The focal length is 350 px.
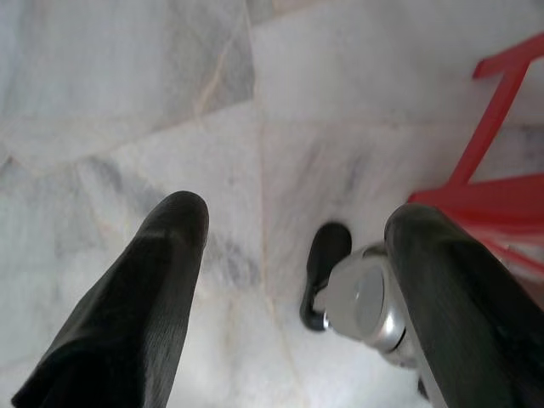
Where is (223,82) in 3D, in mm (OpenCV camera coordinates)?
(-94, -221, 628)

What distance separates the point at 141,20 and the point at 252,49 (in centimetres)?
21.4

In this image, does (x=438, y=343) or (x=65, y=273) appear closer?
(x=438, y=343)

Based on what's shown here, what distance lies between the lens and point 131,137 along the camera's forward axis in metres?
0.63

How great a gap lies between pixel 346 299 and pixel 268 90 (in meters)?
0.43

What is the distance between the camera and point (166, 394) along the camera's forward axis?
0.07 metres

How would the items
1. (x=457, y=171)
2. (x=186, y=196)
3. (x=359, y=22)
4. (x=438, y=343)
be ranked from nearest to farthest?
(x=438, y=343) < (x=186, y=196) < (x=457, y=171) < (x=359, y=22)

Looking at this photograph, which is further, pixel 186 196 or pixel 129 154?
pixel 129 154

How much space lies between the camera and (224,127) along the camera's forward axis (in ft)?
2.06

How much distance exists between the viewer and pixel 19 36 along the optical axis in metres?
0.64

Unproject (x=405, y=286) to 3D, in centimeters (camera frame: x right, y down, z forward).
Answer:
(3.5, 2.2, 9.2)

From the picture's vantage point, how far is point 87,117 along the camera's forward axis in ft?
2.07

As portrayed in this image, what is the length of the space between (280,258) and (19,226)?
48.8 cm

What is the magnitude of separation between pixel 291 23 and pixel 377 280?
0.53m

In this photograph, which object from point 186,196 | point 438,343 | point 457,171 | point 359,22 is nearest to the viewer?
point 438,343

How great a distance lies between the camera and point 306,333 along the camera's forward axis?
0.63 meters

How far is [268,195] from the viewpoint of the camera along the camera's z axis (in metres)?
0.63

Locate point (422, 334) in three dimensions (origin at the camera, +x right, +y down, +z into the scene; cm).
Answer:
(3.5, 3.2, 8.3)

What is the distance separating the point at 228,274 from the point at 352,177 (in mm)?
288

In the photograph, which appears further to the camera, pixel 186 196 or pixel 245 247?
pixel 245 247

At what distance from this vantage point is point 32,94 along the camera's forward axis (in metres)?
0.63

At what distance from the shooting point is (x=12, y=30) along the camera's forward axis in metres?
0.64

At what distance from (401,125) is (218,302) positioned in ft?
1.53
